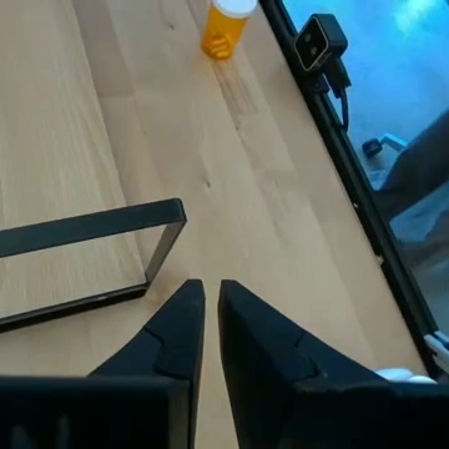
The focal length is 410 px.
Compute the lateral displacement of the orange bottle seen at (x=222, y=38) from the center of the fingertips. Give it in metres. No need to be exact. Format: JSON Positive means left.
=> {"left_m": -0.04}
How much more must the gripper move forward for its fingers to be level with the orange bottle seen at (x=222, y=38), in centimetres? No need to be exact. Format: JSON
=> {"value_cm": 38}
